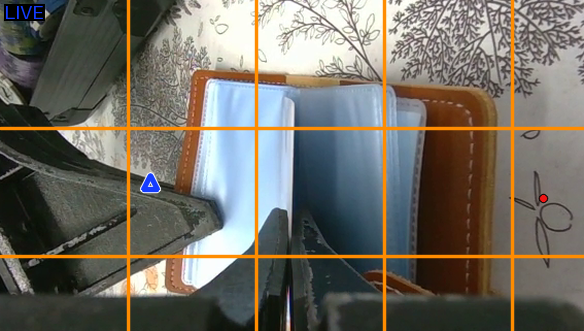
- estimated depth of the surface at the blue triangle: 203 mm
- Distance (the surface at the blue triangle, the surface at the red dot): 159 mm
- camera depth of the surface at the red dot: 101 mm
